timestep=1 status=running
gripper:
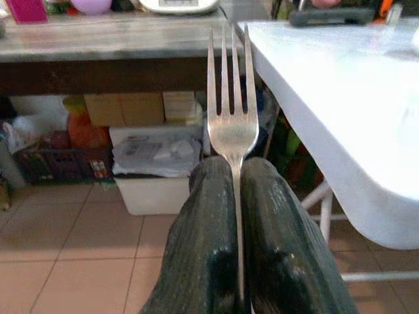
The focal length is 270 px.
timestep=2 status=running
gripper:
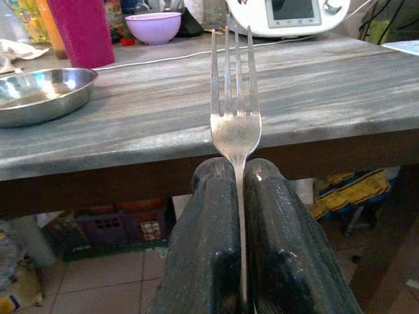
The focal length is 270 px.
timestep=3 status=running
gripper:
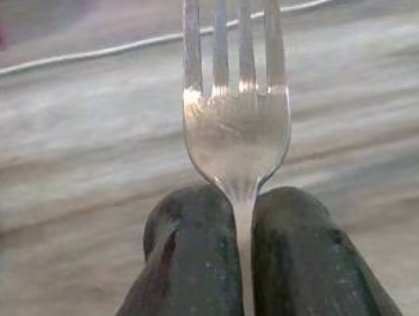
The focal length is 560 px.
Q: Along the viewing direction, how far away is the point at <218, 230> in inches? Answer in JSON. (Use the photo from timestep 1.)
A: {"estimate_in": 2.4}
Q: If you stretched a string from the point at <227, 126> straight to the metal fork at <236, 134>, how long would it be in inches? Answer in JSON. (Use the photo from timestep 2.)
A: {"estimate_in": 0.2}
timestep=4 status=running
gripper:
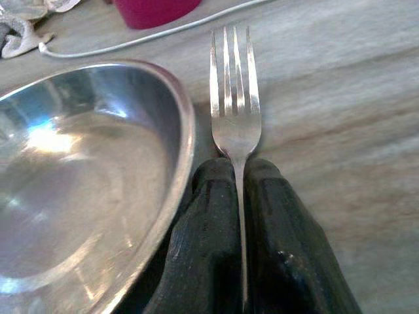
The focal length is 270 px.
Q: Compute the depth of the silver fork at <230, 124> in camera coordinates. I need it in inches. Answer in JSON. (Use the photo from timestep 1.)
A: {"estimate_in": 4.6}
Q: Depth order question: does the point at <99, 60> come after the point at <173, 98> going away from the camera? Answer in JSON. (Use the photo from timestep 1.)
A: {"estimate": false}
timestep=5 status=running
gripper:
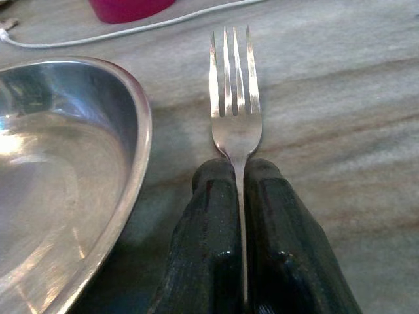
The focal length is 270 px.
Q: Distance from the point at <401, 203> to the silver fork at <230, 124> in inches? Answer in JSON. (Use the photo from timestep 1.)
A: {"estimate_in": 4.6}
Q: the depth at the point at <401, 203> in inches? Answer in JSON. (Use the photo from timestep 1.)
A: {"estimate_in": 6.1}
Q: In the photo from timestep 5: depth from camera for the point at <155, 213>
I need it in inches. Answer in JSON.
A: {"estimate_in": 4.1}
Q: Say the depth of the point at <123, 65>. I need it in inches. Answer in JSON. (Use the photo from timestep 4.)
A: {"estimate_in": 5.6}
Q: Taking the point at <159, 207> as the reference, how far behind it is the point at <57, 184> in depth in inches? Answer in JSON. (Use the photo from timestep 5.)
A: {"estimate_in": 0.9}
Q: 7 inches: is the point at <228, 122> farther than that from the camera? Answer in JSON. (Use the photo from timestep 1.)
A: {"estimate": false}
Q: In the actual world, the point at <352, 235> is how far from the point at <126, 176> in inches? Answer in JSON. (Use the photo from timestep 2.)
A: {"estimate_in": 38.2}
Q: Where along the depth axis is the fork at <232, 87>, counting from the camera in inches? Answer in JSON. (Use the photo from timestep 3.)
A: {"estimate_in": 5.1}
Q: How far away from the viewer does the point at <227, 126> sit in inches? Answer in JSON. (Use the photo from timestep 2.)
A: {"estimate_in": 4.8}
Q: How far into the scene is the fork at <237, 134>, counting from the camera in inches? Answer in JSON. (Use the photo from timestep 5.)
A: {"estimate_in": 4.8}
